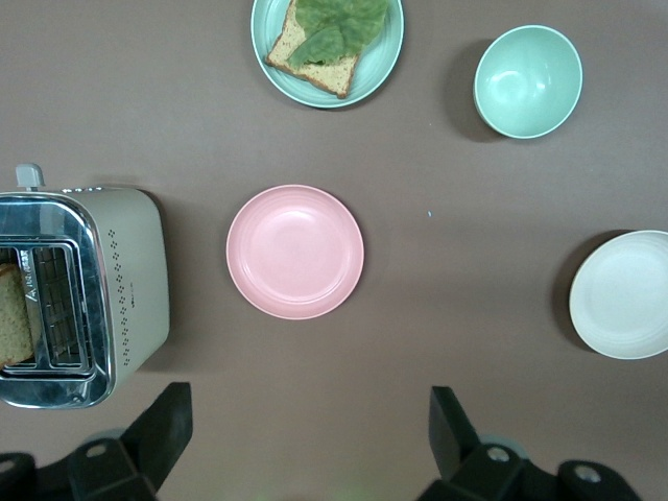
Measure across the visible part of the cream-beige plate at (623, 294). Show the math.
Real size: about 18.6 cm
Edges: (618, 236), (618, 358)
Apparent size = 358 - 236 = 122 px
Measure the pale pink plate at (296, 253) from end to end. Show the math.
Real size: about 20.1 cm
Edges: (225, 252), (363, 252)
Apparent size = 363 - 225 = 138 px
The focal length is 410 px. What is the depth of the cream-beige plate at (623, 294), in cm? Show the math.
Depth = focal length * real size / apparent size = 410 * 18.6 / 122 = 62.5 cm
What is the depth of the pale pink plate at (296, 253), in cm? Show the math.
Depth = focal length * real size / apparent size = 410 * 20.1 / 138 = 59.7 cm
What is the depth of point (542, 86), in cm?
53.6
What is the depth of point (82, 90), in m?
0.56
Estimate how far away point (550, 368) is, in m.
0.64
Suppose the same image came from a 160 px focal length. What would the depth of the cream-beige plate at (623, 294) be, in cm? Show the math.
Depth = focal length * real size / apparent size = 160 * 18.6 / 122 = 24.4 cm
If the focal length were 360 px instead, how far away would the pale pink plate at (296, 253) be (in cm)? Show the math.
Depth = focal length * real size / apparent size = 360 * 20.1 / 138 = 52.4 cm
